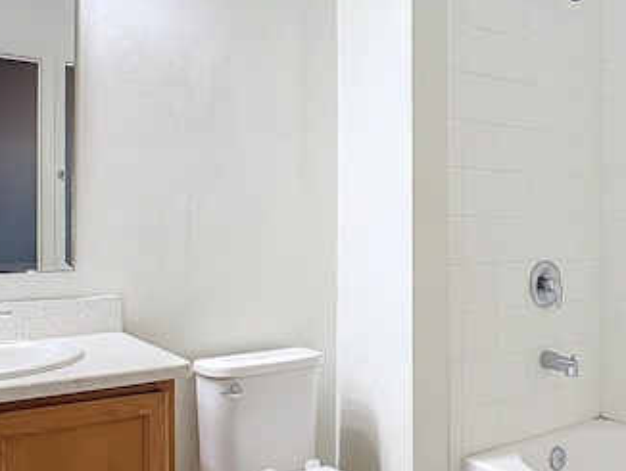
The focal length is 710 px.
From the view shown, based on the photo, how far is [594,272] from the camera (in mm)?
2567

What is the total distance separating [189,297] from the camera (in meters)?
2.22

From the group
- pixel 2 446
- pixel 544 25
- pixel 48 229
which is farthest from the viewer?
pixel 544 25

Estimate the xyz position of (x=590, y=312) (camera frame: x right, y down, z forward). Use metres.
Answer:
(1.04, 0.29, 2.56)

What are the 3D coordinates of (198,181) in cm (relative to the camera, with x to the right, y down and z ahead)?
(-34, -17, 223)

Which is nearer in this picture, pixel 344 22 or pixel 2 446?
pixel 2 446

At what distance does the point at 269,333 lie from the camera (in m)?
2.36

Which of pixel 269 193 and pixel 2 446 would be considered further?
pixel 269 193

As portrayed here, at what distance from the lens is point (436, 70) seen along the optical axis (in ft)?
7.05

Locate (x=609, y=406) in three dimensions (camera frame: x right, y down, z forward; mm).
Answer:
(1114, 643, 2562)

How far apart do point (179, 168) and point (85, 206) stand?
29 centimetres

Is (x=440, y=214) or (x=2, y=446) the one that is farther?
(x=440, y=214)

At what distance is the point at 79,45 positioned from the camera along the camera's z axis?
6.72 ft

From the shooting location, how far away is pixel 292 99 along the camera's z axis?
2.38 metres

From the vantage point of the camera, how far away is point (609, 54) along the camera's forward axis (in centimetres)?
255

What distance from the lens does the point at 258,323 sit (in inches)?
91.9

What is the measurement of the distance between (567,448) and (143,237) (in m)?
1.56

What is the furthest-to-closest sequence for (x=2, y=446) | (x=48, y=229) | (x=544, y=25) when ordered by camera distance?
(x=544, y=25), (x=48, y=229), (x=2, y=446)

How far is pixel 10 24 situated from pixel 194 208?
27.2 inches

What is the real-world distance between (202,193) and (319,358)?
0.62m

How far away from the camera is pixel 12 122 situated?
1975 mm

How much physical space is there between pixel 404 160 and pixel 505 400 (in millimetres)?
871

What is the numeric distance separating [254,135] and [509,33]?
92cm
